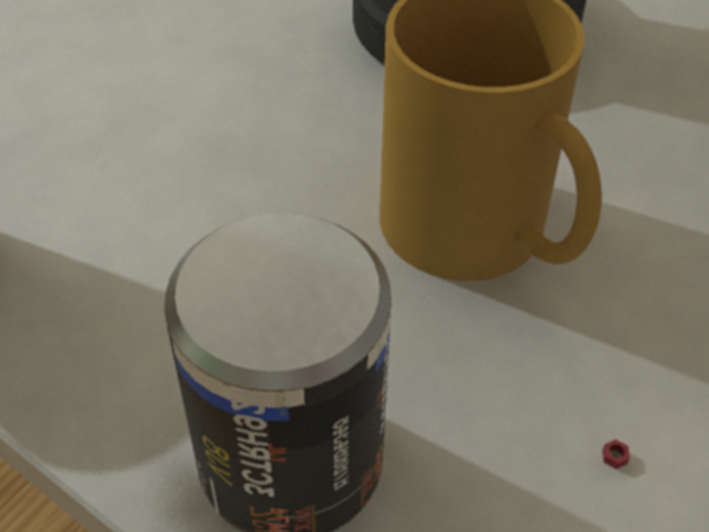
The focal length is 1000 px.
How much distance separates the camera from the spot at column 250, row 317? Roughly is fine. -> approximately 31 centimeters
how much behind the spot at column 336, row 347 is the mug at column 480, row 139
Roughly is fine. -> approximately 9 centimeters
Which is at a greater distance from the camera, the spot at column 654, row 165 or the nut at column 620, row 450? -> the spot at column 654, row 165
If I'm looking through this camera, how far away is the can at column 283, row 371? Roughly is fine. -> approximately 30 centimeters
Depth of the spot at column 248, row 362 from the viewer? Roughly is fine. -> approximately 30 centimeters
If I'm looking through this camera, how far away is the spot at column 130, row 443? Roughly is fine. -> approximately 41 centimeters
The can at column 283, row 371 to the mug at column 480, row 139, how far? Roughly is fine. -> approximately 15 centimeters
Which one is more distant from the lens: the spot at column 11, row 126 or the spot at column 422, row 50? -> the spot at column 11, row 126
